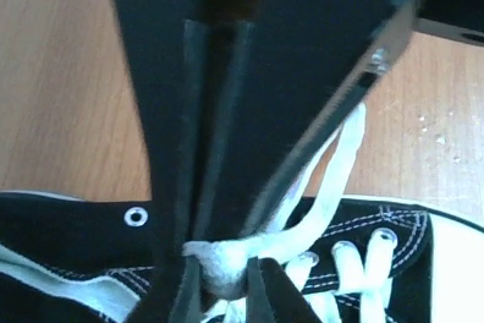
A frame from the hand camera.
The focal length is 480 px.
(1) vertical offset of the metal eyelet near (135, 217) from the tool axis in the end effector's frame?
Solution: 4.5 centimetres down
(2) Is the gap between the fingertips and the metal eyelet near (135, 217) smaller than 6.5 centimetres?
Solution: No
